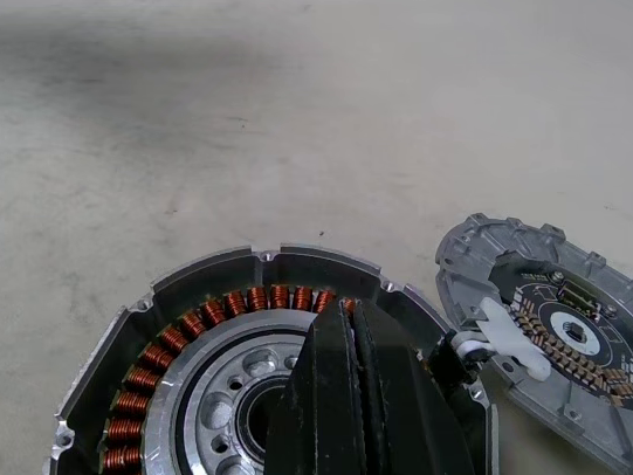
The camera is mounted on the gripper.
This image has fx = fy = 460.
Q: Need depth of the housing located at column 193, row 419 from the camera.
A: About 9.0 cm
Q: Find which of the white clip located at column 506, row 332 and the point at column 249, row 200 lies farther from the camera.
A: The point at column 249, row 200
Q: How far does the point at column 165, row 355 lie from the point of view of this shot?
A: About 10.0 cm
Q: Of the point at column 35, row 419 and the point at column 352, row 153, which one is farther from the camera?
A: The point at column 352, row 153
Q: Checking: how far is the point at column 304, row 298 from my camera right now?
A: About 11.4 cm
